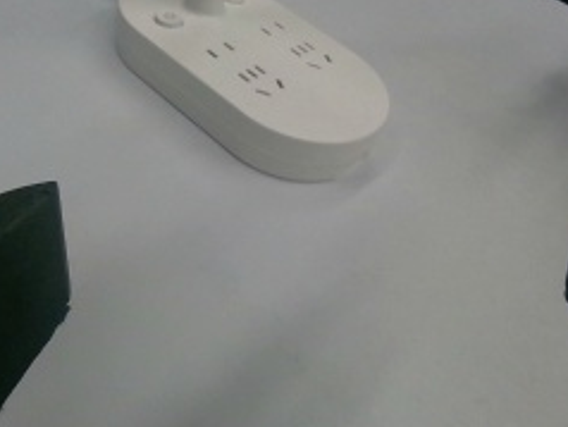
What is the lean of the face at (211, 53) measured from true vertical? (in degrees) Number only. 89
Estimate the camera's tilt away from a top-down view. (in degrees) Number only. 41
